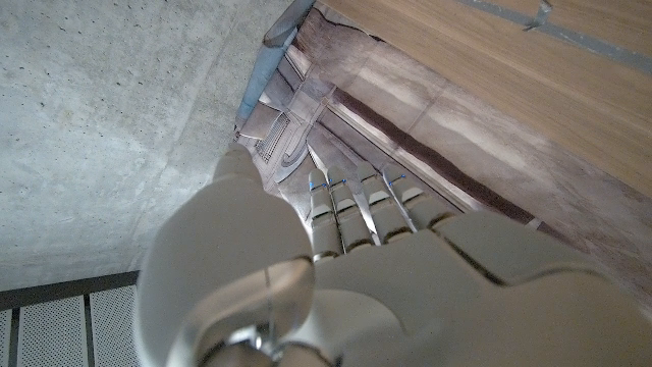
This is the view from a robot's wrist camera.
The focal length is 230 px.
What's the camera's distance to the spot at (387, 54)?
approximately 65.2cm
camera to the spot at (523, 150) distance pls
approximately 45.2cm
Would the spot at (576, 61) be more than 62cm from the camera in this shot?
no
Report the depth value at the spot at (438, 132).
approximately 54.5cm
